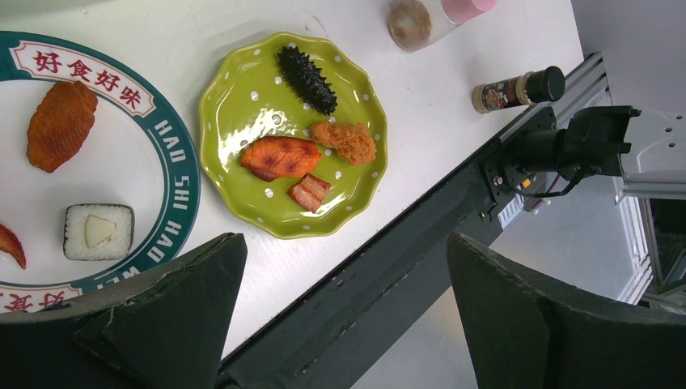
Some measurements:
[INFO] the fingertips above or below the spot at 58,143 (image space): below
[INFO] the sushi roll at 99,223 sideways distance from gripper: left: 7.1 in
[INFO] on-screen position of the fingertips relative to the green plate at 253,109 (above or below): below
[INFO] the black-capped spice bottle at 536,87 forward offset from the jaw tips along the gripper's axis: 11.1 in
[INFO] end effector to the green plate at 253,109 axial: 7.5 in
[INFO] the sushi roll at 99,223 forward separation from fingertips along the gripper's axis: 2.6 in
